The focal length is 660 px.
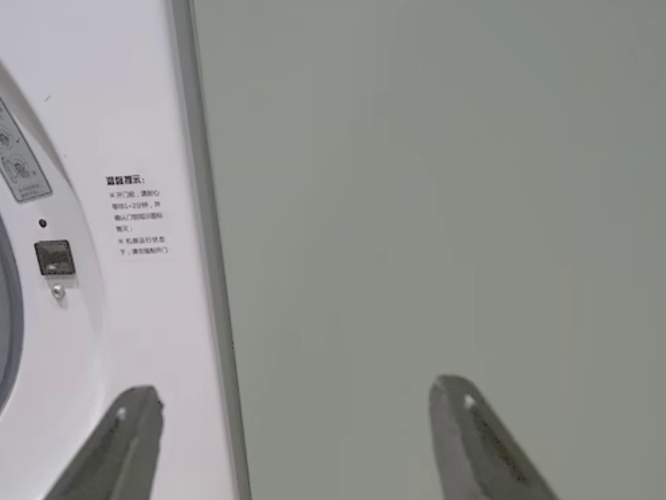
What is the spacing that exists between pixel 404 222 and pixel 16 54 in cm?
21.9

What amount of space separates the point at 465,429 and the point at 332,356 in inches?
11.90

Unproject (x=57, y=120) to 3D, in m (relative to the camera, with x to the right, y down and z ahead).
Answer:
(-0.146, -0.068, 0.346)

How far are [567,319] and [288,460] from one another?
192 mm

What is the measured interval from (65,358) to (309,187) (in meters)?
0.202

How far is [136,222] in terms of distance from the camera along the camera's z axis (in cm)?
36.3

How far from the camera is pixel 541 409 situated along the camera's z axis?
396 millimetres

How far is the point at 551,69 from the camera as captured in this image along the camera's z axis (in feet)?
1.098

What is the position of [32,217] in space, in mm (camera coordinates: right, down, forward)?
(-179, -20, 385)

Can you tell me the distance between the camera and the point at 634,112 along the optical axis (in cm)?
34.1

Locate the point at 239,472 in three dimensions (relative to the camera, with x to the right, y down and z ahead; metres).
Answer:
(-0.063, 0.149, 0.427)

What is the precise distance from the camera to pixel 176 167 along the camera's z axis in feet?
1.156

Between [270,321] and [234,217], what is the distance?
0.216 feet

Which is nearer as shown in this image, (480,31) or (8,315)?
(480,31)

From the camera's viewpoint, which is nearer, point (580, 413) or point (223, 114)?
point (223, 114)

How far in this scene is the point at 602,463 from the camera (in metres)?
0.409

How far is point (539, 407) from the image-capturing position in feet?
1.301

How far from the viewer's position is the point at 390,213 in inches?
14.13

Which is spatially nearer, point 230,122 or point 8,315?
point 230,122

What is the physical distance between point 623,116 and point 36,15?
298 mm

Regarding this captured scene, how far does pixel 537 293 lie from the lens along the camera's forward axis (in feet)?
1.222
